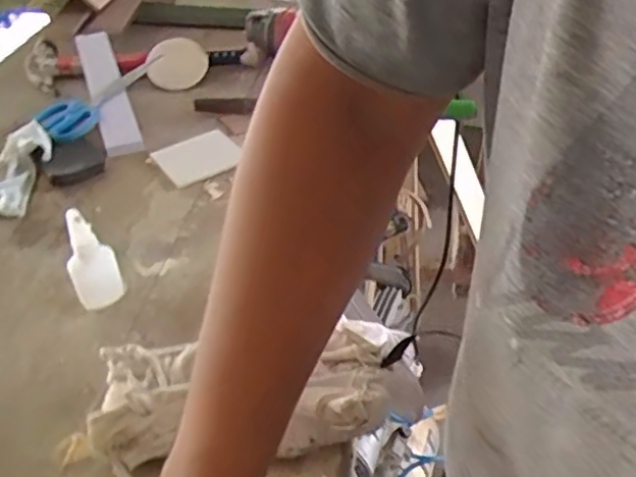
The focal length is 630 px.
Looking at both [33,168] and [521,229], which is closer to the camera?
[521,229]

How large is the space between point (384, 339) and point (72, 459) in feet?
0.800

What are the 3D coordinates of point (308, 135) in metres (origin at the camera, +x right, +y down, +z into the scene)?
(-0.005, -0.049, 0.300)

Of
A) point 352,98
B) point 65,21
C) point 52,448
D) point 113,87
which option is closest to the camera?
point 352,98

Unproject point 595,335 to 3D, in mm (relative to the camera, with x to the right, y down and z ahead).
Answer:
(101, 35, 227)

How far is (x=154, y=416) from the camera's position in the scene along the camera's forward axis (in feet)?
1.445

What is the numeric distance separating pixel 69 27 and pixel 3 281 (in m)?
0.582

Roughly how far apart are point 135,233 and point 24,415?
21.8cm

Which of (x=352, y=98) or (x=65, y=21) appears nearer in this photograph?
(x=352, y=98)

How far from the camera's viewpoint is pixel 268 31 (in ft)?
3.068

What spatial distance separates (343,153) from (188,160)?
49.4 centimetres

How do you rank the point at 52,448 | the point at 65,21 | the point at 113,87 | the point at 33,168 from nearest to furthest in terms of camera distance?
the point at 52,448 < the point at 33,168 < the point at 113,87 < the point at 65,21

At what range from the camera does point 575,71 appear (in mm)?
193

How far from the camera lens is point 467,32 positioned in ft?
0.846

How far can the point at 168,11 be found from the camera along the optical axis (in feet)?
3.460

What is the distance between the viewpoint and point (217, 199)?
69.7 centimetres

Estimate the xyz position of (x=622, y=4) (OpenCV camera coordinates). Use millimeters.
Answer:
(87, -67, 178)

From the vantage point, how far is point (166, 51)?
0.914 metres

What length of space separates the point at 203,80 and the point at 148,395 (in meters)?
0.595

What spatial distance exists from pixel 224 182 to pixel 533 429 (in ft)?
1.711

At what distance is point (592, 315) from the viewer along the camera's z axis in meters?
0.224

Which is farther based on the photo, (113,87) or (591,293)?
(113,87)

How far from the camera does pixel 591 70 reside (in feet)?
0.629
